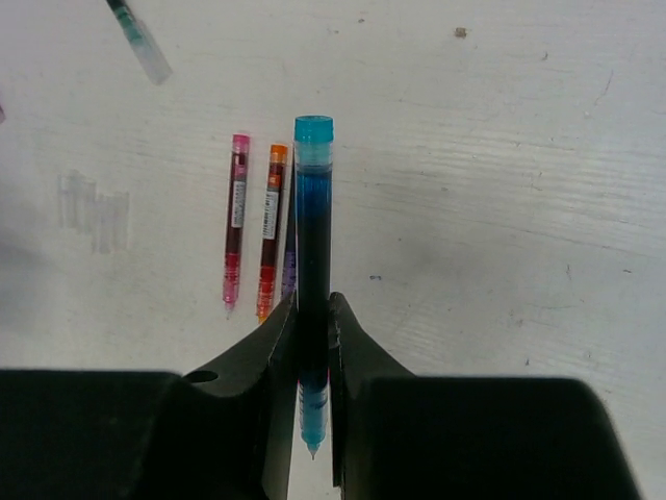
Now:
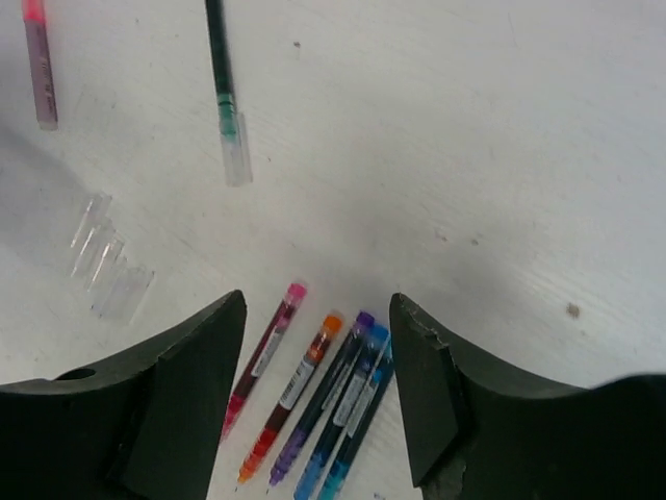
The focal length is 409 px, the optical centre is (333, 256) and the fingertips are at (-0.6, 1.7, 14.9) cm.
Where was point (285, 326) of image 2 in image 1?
[244, 173]
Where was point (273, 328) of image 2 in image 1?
[234, 179]
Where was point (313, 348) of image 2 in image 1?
[271, 176]
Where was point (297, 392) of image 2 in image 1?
[273, 220]
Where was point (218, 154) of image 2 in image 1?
[137, 65]
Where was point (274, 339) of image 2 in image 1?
[238, 187]
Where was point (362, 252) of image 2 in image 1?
[279, 81]
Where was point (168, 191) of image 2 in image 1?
[111, 119]
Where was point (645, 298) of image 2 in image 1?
out of view
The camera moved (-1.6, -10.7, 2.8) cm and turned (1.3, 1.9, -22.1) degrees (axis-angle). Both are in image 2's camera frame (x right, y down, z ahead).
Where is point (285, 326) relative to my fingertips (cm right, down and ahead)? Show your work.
In image 1: (244, 173)
Lens distortion: small
Without the rotation = (244, 173) rotated by (-1.3, -1.9, 22.1) degrees = (267, 152)
Parallax in y = 152 − 326 = -174 px
Pixels from centre = 152 − 256 = -104 px
Depth = (focal length × move down − pixels from centre × move ahead) ÷ parallax = (409 × (-10.7) − (-104) × 2.8) ÷ (-174) = (-4376.3 − (-291.2)) ÷ (-174) = -4085.1 ÷ (-174) = 23.5 cm
Right of the camera = (x − centre x) × depth ÷ focal length = (285 − 333) × 23.5 ÷ 409 = -2.8 cm
Down from the camera = (y − centre y) × depth ÷ focal length = (326 − 256) × 23.5 ÷ 409 = 4.0 cm
Offset = (right, down, depth) − fingertips = (-2.8, 4.0, 23.5) − (-0.6, 1.7, 14.9) = (-2.2, 2.3, 8.6) cm
Between the fingers? no
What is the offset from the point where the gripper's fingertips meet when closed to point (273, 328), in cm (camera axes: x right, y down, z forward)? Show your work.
In image 1: (234, 179)
Lens distortion: small
Without the rotation = (234, 179) rotated by (-1.3, -1.9, 22.1) degrees = (255, 154)
Parallax in y = 154 − 328 = -174 px
Pixels from centre = 154 − 256 = -102 px
Depth = (focal length × move down − pixels from centre × move ahead) ÷ parallax = (409 × (-10.7) − (-102) × 2.8) ÷ (-174) = (-4376.3 − (-285.6)) ÷ (-174) = -4090.7 ÷ (-174) = 23.5 cm
Right of the camera = (x − centre x) × depth ÷ focal length = (273 − 333) × 23.5 ÷ 409 = -3.4 cm
Down from the camera = (y − centre y) × depth ÷ focal length = (328 − 256) × 23.5 ÷ 409 = 4.1 cm
Offset = (right, down, depth) − fingertips = (-3.4, 4.1, 23.5) − (-0.6, 1.7, 14.9) = (-2.8, 2.4, 8.6) cm
Between the fingers? no
